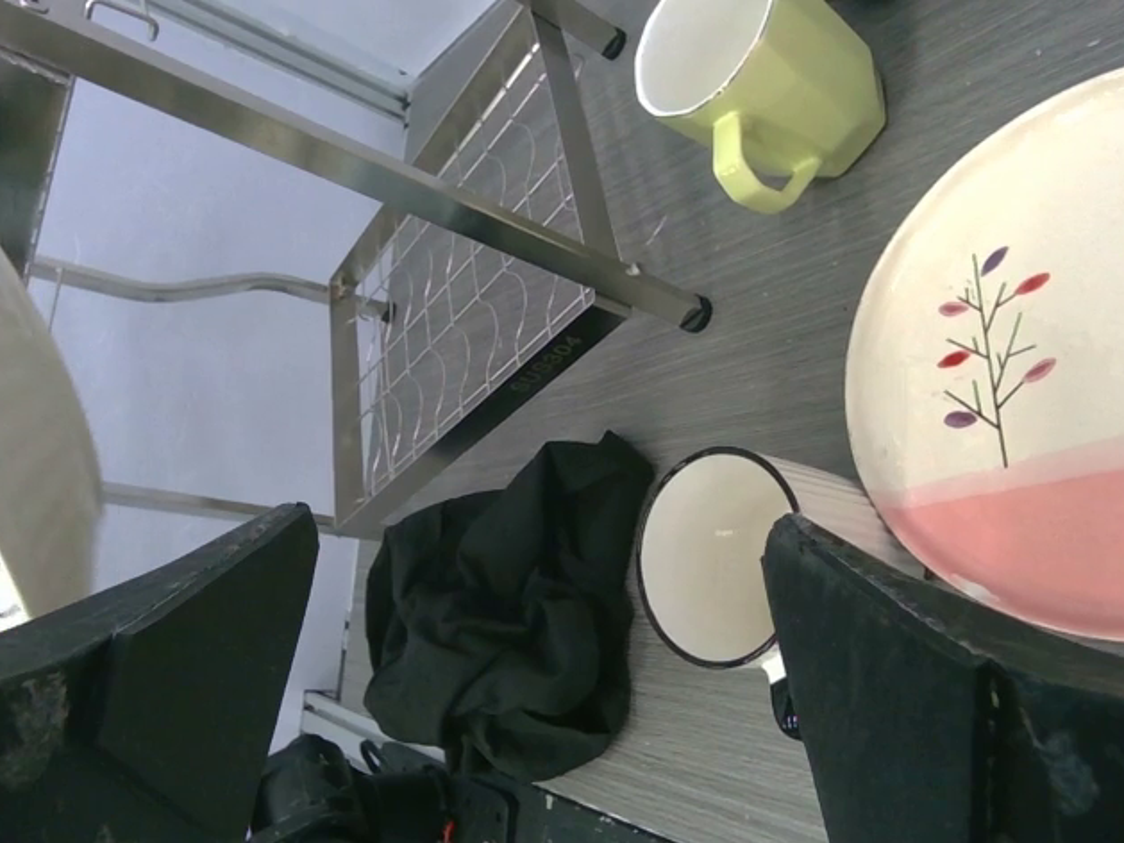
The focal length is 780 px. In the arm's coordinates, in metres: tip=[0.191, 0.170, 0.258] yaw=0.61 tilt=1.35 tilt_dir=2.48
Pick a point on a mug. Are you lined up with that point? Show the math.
Mug: pixel (753, 66)
Going straight down, the gripper lands at: (1033, 605)
Offset right in the image: about -0.034 m
Offset up in the image: about 0.222 m
Image right, in the arm's axes = (cos(yaw), sin(yaw)) = (cos(0.61), sin(0.61)) = (0.820, 0.573)
Image up, in the arm's axes = (-sin(yaw), cos(yaw)) = (-0.573, 0.820)
Move = offset right * image right + offset up * image up = -0.034 * (0.820, 0.573) + 0.222 * (-0.573, 0.820) = (-0.155, 0.163) m
Goal = tip + move = (0.191, 0.170) + (-0.155, 0.163) = (0.036, 0.333) m
Length of the move = sqrt((-0.155)^2 + 0.163^2) = 0.225 m
Lined up (within 0.02 m)? 0.225 >= 0.02, so no
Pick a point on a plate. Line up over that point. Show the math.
Plate: pixel (1083, 361)
Going straight down, the gripper lands at: (1033, 605)
Offset right in the image: about 0.033 m
Offset up in the image: about 0.084 m
Image right, in the arm's axes = (cos(yaw), sin(yaw)) = (cos(0.61), sin(0.61)) = (0.820, 0.573)
Image up, in the arm's axes = (-sin(yaw), cos(yaw)) = (-0.573, 0.820)
Move = offset right * image right + offset up * image up = 0.033 * (0.820, 0.573) + 0.084 * (-0.573, 0.820) = (-0.021, 0.088) m
Goal = tip + move = (0.191, 0.170) + (-0.021, 0.088) = (0.170, 0.258) m
Length of the move = sqrt((-0.021)^2 + 0.088^2) = 0.090 m
Lined up to begin with (within 0.02 m)? 0.090 >= 0.02, so no
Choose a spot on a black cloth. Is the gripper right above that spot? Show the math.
Black cloth: pixel (501, 611)
Going straight down, the gripper lands at: (1033, 605)
Offset right in the image: about -0.306 m
Offset up in the image: about 0.023 m
Image right, in the arm's axes = (cos(yaw), sin(yaw)) = (cos(0.61), sin(0.61)) = (0.820, 0.573)
Image up, in the arm's axes = (-sin(yaw), cos(yaw)) = (-0.573, 0.820)
Move = offset right * image right + offset up * image up = -0.306 * (0.820, 0.573) + 0.023 * (-0.573, 0.820) = (-0.264, -0.156) m
Goal = tip + move = (0.191, 0.170) + (-0.264, -0.156) = (-0.073, 0.014) m
Length of the move = sqrt((-0.264)^2 + (-0.156)^2) = 0.307 m
Lined up (within 0.02 m)? 0.307 >= 0.02, so no
